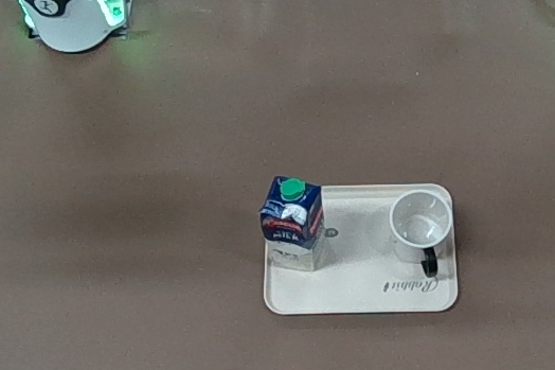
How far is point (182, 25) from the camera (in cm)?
129.4
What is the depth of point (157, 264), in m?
1.141
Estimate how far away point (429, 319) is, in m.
1.092
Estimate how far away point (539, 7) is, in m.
1.305
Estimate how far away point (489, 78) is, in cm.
124.6
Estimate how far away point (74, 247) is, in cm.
115.3
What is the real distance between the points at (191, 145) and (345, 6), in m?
0.390
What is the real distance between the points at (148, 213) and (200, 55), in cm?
32.0
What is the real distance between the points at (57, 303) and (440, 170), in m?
0.662
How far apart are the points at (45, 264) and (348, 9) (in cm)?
70.2
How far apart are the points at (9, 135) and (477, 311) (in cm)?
86.9
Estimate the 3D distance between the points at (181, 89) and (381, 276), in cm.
50.4
